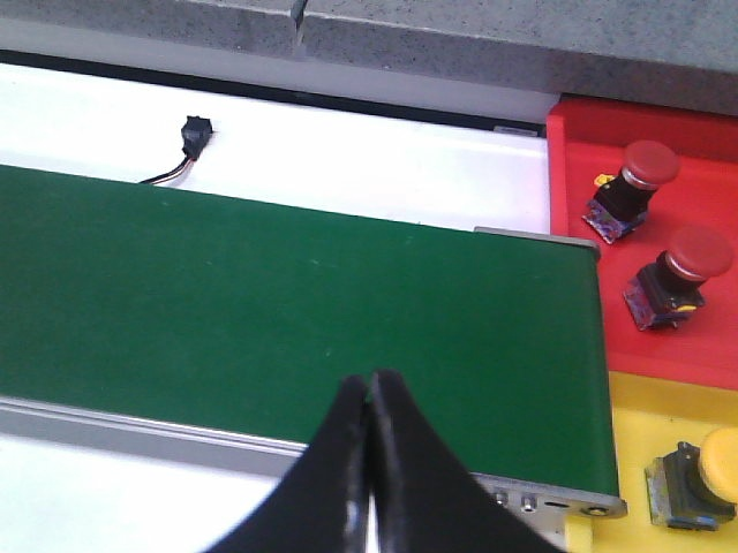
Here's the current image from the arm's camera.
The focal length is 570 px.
If this photo were flipped upside down, would the red button located at [652, 161] appear below the yellow button located at [718, 455]? -> yes
If an object sitting exactly at the photo's centre swapped places with the yellow button located at [718, 455], which way would the yellow button located at [718, 455] move, right or left? -> left
Pulling the yellow button located at [718, 455] to centre it in the picture: is the leading edge its left or right side? -> left
